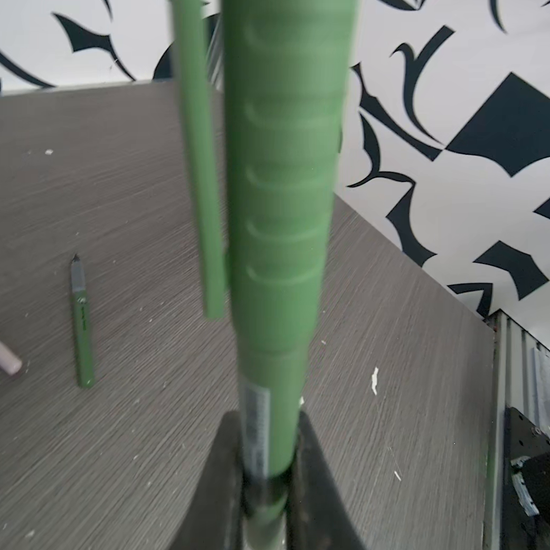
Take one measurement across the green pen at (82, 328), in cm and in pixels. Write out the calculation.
Actual size ≈ 12.2 cm
Edges: (77, 255), (86, 387)
Size in the image = sqrt((86 - 77)^2 + (387 - 255)^2) = 132 px
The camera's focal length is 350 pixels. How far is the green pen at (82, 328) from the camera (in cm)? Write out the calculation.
Depth = focal length * actual size / size in the image = 350 * 12.2 / 132 = 32.3 cm
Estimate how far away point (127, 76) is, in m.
0.64
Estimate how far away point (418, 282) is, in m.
0.60
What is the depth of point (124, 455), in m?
0.26
